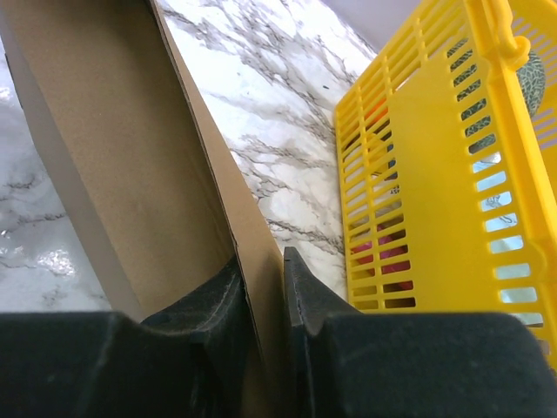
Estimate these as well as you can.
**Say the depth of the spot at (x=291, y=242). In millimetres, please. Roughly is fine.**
385

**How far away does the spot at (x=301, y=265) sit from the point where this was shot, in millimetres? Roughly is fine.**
120

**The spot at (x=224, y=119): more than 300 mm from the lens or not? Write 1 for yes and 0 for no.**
1

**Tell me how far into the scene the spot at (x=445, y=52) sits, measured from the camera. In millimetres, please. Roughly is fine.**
299

